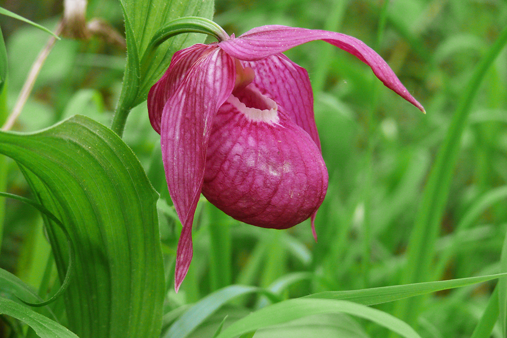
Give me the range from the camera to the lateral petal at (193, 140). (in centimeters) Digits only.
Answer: 18.0
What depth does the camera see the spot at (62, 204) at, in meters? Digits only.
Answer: 0.186
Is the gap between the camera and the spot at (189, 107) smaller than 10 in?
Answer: yes
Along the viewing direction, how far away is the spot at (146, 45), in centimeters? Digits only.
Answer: 19.7
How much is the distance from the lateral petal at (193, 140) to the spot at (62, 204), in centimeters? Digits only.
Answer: 4.4
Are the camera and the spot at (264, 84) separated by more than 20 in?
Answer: no
